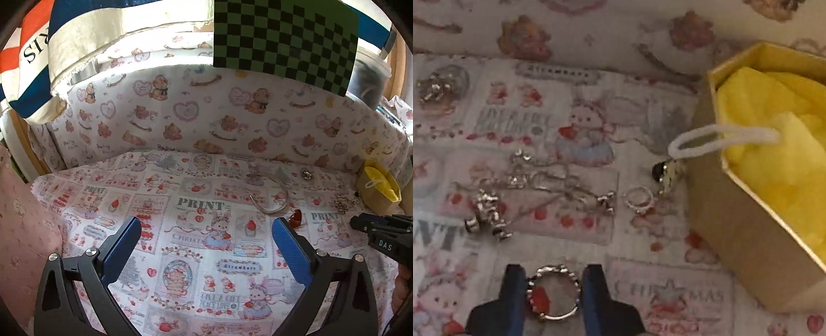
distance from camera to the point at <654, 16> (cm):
15.5
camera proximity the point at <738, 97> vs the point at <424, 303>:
point at <424, 303>
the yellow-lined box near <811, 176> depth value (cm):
10.6
